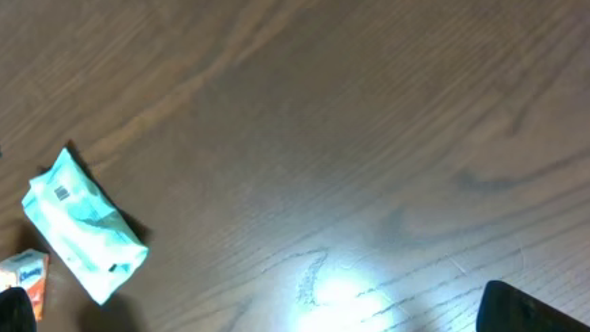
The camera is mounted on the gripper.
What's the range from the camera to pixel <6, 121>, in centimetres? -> 41.2 cm
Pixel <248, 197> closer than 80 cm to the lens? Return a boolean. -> True
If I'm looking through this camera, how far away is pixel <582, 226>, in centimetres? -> 36.7 cm
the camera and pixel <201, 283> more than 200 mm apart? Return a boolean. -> True
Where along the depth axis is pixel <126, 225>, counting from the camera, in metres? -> 0.405 m
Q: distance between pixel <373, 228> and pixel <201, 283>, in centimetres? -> 16.8 cm
